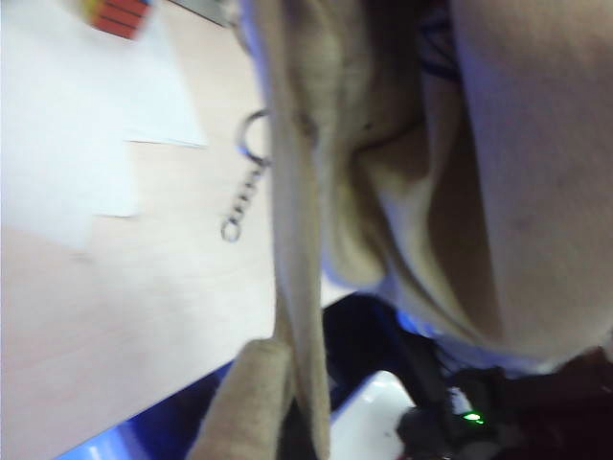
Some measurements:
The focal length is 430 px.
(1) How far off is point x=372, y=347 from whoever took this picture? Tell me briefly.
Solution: From the viewpoint of this photo, point x=372, y=347 is 1.016 m away.
